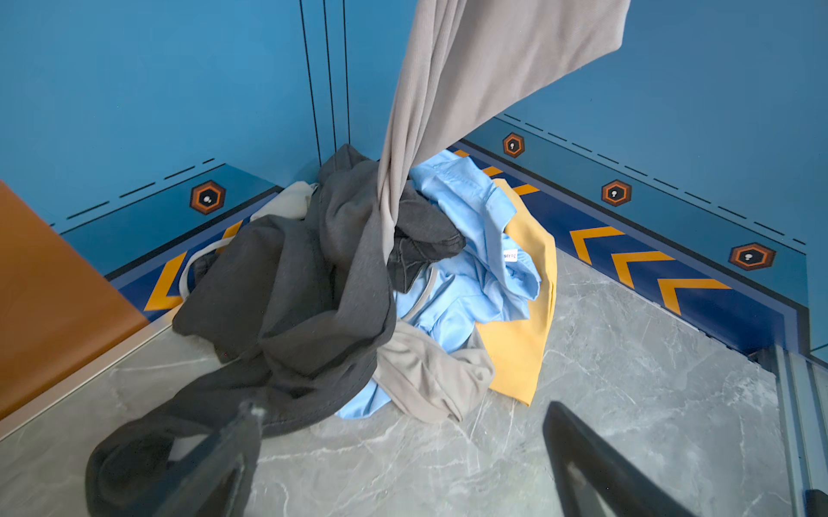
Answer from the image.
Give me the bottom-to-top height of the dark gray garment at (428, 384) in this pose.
As it sits, the dark gray garment at (428, 384) is 5.1 cm tall.
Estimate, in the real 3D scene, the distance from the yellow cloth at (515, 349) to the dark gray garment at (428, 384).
The yellow cloth at (515, 349) and the dark gray garment at (428, 384) are 13.6 cm apart.
